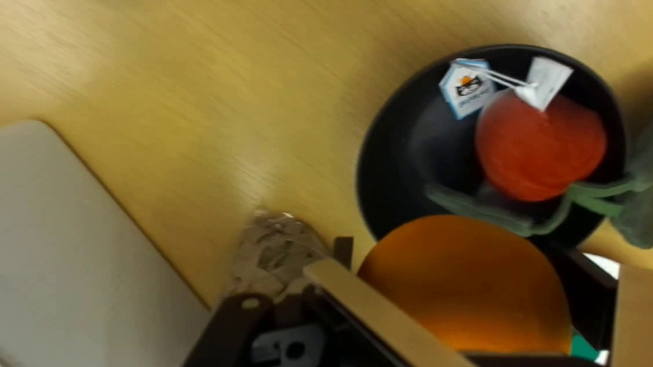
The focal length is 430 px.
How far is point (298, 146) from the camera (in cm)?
33.6
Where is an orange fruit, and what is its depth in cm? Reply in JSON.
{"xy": [463, 287], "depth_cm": 11.9}
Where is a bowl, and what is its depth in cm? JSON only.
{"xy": [405, 143], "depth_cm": 32.3}
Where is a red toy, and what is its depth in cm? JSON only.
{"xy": [532, 149], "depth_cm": 25.6}
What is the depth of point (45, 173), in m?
0.314
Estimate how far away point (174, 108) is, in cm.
32.4
